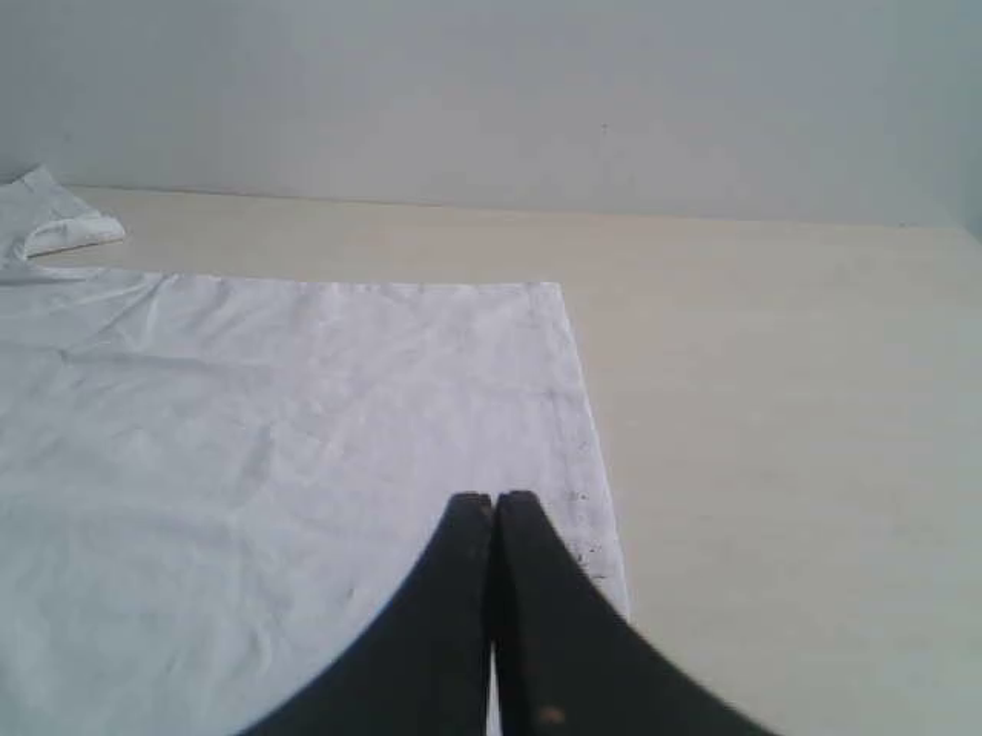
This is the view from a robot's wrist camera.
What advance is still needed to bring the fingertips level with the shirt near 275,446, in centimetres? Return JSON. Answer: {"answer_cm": 25.4}
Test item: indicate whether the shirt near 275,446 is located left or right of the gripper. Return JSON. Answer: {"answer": "left"}
